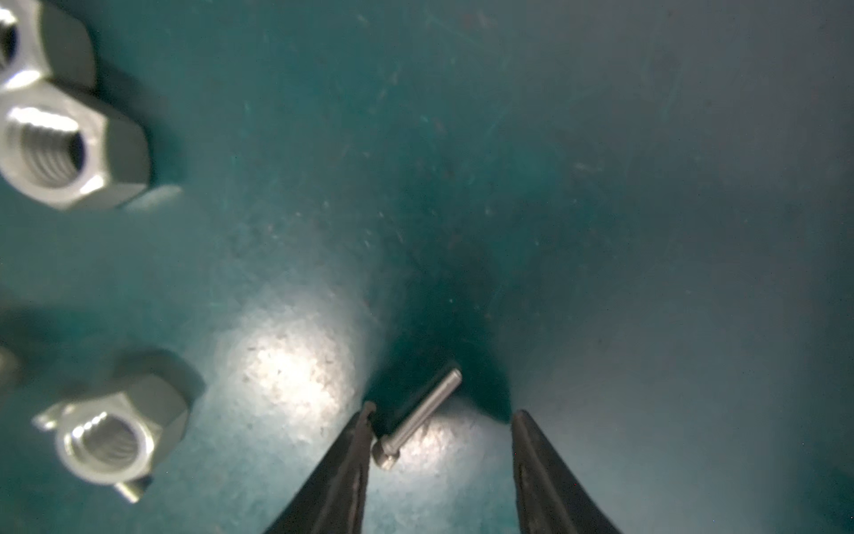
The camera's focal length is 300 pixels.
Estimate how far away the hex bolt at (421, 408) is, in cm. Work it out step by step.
Physical size ≈ 3.8 cm
Edge pixels: (376, 463), (454, 369)
Size in the image = √((454 - 376)² + (463 - 369)²) = 122 px
Depth = focal length · physical size / size in the image = 300 · 3.8 / 122 = 9.3 cm
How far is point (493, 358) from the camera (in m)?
0.098
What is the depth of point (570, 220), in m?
0.093
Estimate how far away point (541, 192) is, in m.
0.091
